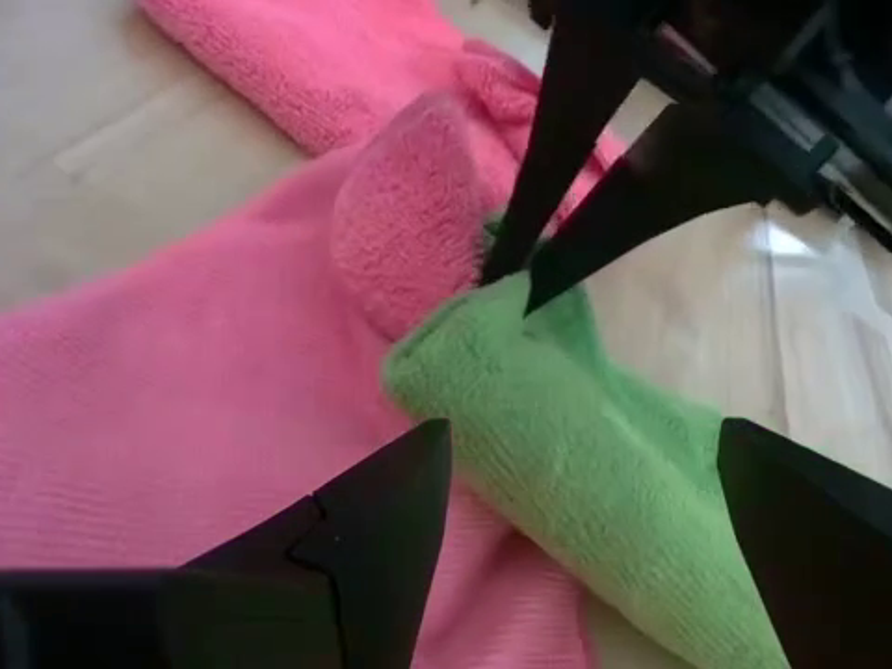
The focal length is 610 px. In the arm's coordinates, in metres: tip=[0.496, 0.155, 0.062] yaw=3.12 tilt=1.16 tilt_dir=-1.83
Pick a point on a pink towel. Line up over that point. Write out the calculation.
Pink towel: at (155, 428)
Going straight down, the gripper lands at: (452, 568)
Gap right in the image ≈ -0.074 m
Gap up in the image ≈ 0.013 m
Image right, in the arm's axes = (cos(yaw), sin(yaw)) = (cos(3.12), sin(3.12)) = (-1.000, 0.022)
Image up, in the arm's axes = (-sin(yaw), cos(yaw)) = (-0.022, -1.000)
Move = gap right * image right + gap up * image up = -0.074 * (-1.000, 0.022) + 0.013 * (-0.022, -1.000) = (0.074, -0.015) m
Target = tip + move = (0.496, 0.155) + (0.074, -0.015) = (0.570, 0.140) m
Distance to move = sqrt(0.074^2 + (-0.015)^2) = 0.076 m
Lined up before moving (within 0.02 m)? 0.076 >= 0.02, so no
